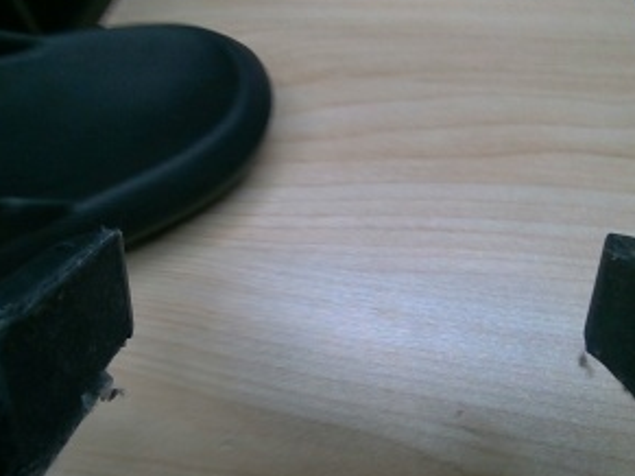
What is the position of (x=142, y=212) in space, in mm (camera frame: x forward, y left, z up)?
(132, 49, 7)

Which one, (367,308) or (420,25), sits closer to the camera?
(367,308)

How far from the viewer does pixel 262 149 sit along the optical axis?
0.554 feet

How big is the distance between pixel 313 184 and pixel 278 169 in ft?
0.046

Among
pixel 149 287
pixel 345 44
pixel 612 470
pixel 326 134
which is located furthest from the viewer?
pixel 345 44

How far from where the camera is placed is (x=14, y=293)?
0.217ft

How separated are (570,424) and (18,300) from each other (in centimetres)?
12.2

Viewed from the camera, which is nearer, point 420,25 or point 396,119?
point 396,119

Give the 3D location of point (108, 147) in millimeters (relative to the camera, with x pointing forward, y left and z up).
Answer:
(141, 63, 27)

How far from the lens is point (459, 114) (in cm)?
17.6

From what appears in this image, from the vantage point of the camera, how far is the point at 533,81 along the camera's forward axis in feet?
0.608

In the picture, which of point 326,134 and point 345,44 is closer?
point 326,134

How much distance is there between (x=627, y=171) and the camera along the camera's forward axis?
16.0 centimetres

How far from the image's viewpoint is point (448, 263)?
0.143m

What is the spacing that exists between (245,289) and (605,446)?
0.329ft

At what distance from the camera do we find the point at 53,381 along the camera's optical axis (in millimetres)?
68

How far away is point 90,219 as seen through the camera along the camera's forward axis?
0.126 m

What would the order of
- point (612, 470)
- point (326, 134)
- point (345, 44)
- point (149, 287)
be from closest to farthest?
point (612, 470), point (149, 287), point (326, 134), point (345, 44)

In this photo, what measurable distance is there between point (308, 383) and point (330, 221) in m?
0.051

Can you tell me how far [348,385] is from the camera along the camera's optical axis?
12.4 centimetres

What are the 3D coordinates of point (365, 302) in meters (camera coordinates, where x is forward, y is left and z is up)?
(0.136, -0.014, -0.018)

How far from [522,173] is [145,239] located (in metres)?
0.127

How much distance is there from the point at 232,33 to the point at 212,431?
0.538 feet
